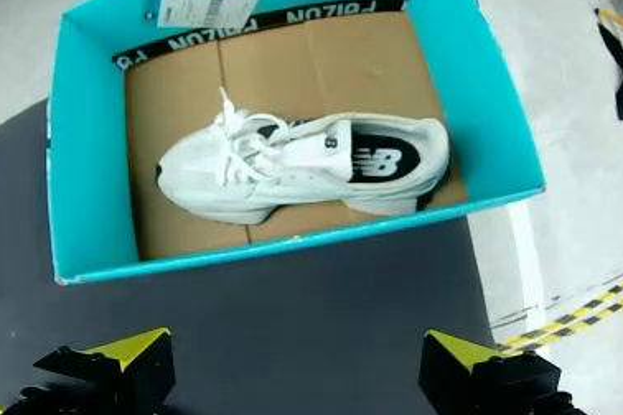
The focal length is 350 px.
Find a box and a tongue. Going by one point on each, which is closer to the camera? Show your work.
Box: pixel (368, 22), depth ≈ 39.8 cm
Tongue: pixel (323, 150), depth ≈ 28.1 cm
Compare the depths: 28.1 < 39.8
Answer: tongue
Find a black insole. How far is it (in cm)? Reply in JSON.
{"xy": [383, 158], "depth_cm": 33.9}
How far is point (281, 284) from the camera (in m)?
0.380
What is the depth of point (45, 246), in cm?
40.7
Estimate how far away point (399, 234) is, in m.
0.377
